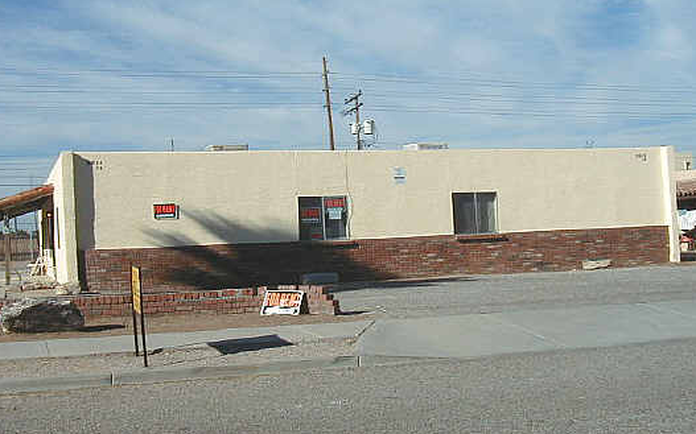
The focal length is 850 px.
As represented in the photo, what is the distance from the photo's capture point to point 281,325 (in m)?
13.8

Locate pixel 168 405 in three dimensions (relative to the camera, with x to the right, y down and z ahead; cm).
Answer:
(-181, 190, 856)

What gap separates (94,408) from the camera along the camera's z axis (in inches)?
335

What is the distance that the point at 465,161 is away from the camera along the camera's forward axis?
25.6m

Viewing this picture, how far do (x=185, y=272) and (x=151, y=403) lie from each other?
1453 centimetres

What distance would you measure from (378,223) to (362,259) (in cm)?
116

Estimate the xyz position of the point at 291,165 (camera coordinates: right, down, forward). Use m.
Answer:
(-1.61, -1.46, 24.10)

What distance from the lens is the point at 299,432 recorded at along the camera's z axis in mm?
7316

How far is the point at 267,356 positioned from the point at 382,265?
1393cm

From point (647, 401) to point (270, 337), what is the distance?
589cm

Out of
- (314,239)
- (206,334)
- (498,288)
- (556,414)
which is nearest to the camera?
(556,414)

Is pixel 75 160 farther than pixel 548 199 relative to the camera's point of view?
No

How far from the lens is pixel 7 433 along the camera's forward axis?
7487 millimetres

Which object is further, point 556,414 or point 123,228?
point 123,228

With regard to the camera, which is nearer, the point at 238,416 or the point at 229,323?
the point at 238,416

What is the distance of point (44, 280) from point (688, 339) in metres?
19.5

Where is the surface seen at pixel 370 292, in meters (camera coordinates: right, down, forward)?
(0.55, 1.83, 20.63)

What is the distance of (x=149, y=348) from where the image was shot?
1155 cm

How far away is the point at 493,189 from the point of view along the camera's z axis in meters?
25.9

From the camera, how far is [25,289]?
22.0m

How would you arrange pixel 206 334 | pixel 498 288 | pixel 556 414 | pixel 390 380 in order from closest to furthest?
pixel 556 414, pixel 390 380, pixel 206 334, pixel 498 288

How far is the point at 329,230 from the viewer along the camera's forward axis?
80.5ft

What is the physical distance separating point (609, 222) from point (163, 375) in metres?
20.0
